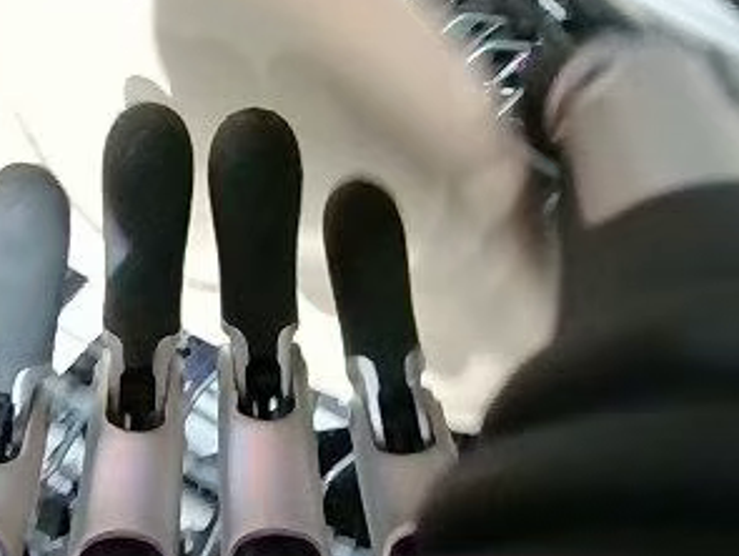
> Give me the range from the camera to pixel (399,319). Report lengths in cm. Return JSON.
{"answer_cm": 10.8}
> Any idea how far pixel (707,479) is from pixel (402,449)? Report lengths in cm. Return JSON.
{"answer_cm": 5.4}
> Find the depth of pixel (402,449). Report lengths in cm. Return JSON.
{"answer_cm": 10.5}
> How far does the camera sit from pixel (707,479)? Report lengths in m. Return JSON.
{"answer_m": 0.054}
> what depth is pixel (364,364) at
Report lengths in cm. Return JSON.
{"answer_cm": 10.7}
